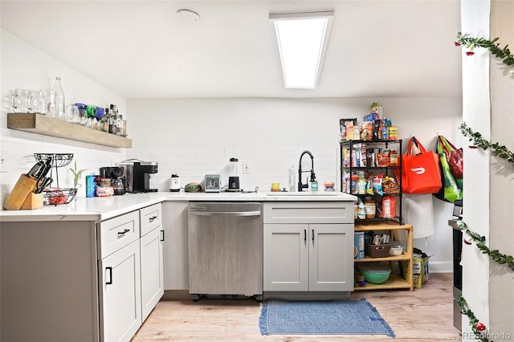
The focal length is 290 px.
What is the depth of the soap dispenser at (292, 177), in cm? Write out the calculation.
Edges: (292, 166), (292, 191)
True size ≈ 27.9 cm
Size in the image = 191 - 166 = 25 px
Depth = focal length · true size / size in the image = 290 · 27.9 / 25 = 323.6 cm
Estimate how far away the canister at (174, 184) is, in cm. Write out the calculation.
Edges: (175, 174), (174, 191)
True size ≈ 19.1 cm
Size in the image = √((175 - 174)² + (191 - 174)²) = 17 px
Depth = focal length · true size / size in the image = 290 · 19.1 / 17 = 325.8 cm
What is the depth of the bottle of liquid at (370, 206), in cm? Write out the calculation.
Edges: (369, 196), (371, 218)
True size ≈ 22.4 cm
Size in the image = √((371 - 369)² + (218 - 196)²) = 22 px
Depth = focal length · true size / size in the image = 290 · 22.4 / 22 = 295.3 cm
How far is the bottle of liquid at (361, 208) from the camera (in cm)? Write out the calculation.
Edges: (360, 198), (361, 219)
True size ≈ 20.4 cm
Size in the image = √((361 - 360)² + (219 - 198)²) = 21 px
Depth = focal length · true size / size in the image = 290 · 20.4 / 21 = 281.7 cm
